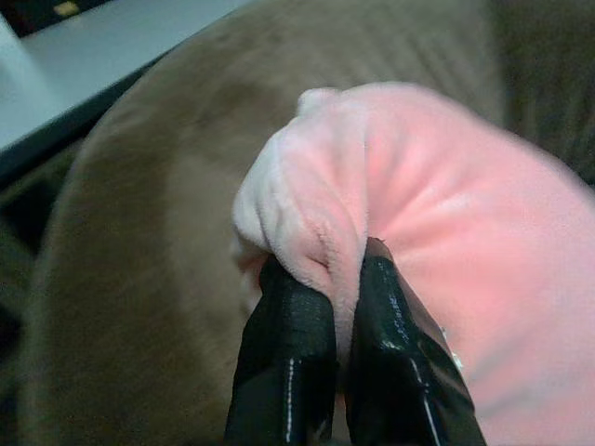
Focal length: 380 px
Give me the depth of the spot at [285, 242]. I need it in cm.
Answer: Its depth is about 6.8 centimeters.
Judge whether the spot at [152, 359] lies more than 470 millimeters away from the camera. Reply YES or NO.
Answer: NO
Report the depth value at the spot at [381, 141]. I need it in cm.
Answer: 10.7 centimeters, roughly.
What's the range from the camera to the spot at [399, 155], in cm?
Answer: Somewhere near 11.0 centimeters.
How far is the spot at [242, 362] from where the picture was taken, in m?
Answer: Roughly 0.062 meters from the viewpoint.
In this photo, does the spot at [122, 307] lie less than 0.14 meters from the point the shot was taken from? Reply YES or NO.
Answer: NO
